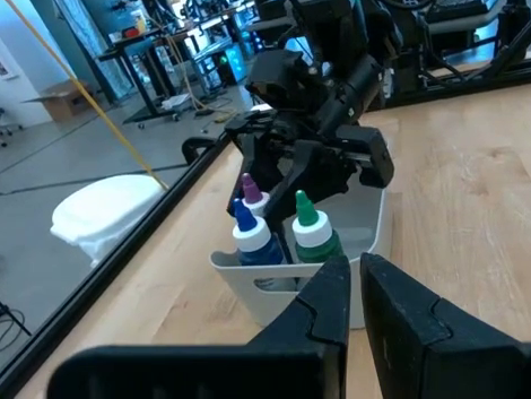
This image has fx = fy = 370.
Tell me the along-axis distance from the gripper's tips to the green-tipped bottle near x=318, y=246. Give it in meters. 0.14 meters
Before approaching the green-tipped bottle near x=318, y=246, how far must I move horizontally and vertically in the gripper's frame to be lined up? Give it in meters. Left 0.01 meters / down 0.07 meters
